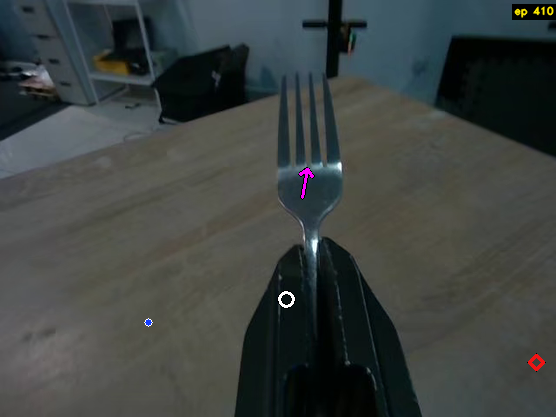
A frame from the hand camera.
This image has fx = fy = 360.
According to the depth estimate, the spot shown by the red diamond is 9.0 inches from the camera.
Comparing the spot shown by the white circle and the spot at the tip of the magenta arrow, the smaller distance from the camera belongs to the spot shown by the white circle.
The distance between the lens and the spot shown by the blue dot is 10.4 inches.
